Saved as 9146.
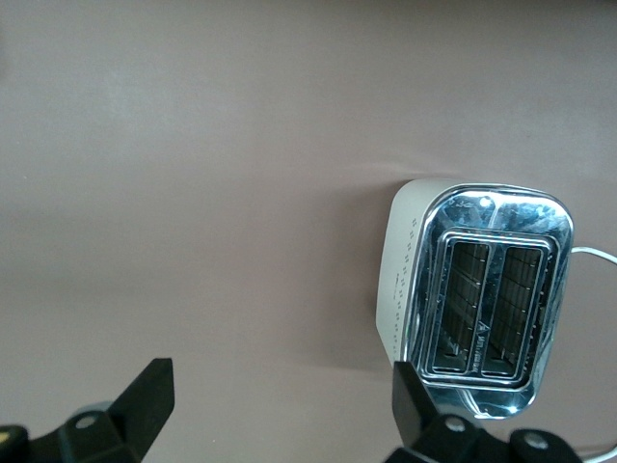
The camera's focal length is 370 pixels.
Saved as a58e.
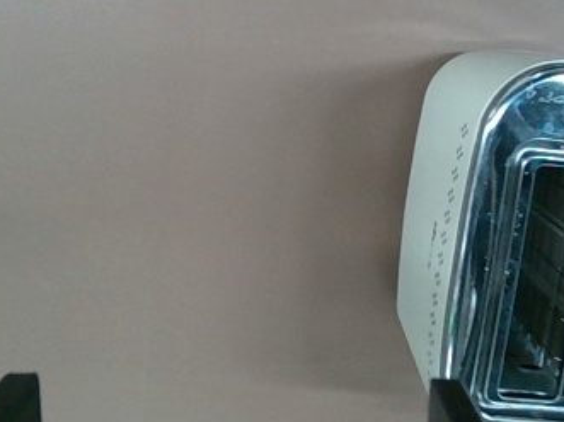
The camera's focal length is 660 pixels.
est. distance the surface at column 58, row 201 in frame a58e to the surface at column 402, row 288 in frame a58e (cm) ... 28.9
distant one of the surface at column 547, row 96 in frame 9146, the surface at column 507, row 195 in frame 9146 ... surface at column 547, row 96 in frame 9146
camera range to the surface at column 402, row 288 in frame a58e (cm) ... 52.4
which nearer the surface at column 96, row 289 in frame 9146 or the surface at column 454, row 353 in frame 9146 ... surface at column 454, row 353 in frame 9146
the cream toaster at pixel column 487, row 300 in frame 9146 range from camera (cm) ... 37.2
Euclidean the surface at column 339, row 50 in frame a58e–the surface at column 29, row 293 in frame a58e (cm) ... 33.2
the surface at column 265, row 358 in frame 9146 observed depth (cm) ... 57.9
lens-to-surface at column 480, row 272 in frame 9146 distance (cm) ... 37.6
